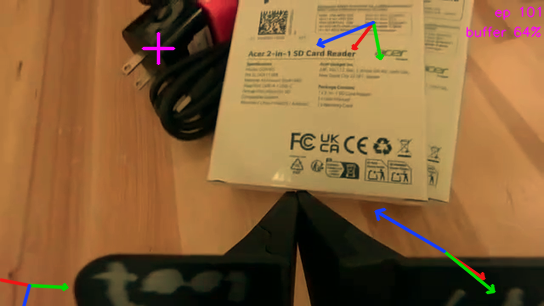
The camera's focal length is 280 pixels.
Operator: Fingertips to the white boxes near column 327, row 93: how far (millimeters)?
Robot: That's about 46 mm.
